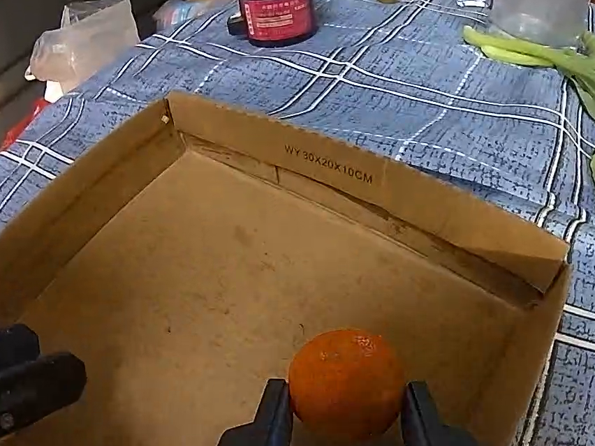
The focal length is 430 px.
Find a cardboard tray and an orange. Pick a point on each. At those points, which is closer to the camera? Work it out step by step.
Cardboard tray: pixel (211, 235), depth ≈ 18.5 cm
Orange: pixel (347, 380), depth ≈ 11.0 cm
Depths: 11.0 < 18.5
Answer: orange
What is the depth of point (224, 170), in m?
0.209
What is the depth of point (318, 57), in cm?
27.0
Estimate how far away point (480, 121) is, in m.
0.223
